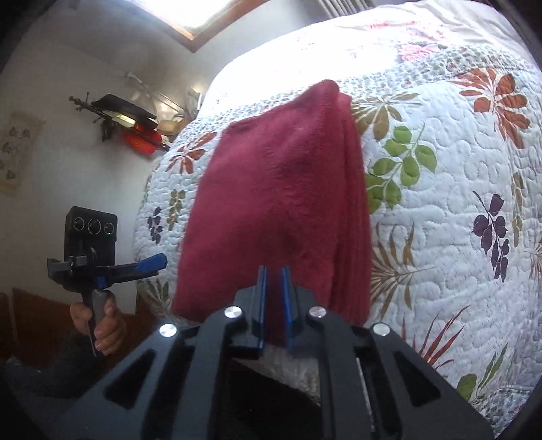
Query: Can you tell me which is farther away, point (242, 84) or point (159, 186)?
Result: point (242, 84)
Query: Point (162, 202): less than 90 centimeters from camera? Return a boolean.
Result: True
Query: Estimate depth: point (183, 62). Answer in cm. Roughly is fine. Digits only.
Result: 162
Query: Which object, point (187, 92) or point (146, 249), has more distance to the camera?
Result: point (187, 92)
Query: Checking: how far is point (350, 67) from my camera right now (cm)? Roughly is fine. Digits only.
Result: 51
